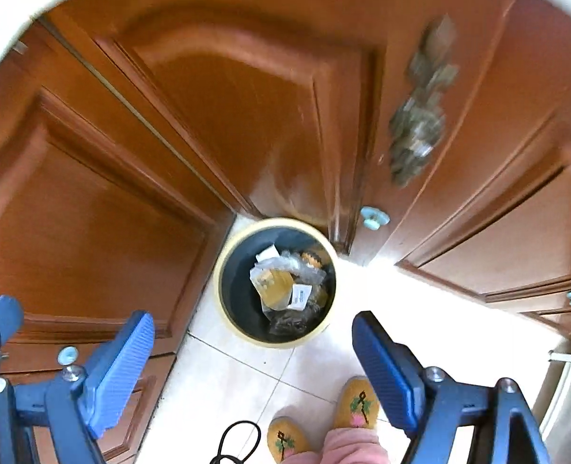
z offset the point at 331,217 from the point at 245,39 - 29.3 cm
line length the point at 490,295 to the point at 167,205 - 67.6 cm
depth reading for the point at 167,205 - 47.9 cm
farther of the point at 203,275 and the point at 162,313 - the point at 203,275
